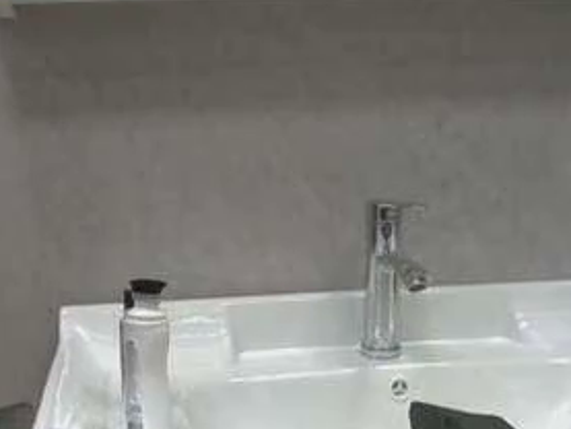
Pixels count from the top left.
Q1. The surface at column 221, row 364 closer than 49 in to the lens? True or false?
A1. True

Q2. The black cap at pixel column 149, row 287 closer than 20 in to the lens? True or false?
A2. False

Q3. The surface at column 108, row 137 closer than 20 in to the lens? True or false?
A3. False

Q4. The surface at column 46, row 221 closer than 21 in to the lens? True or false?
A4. False

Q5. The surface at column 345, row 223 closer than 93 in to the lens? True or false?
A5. True

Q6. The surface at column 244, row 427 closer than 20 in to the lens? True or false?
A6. False

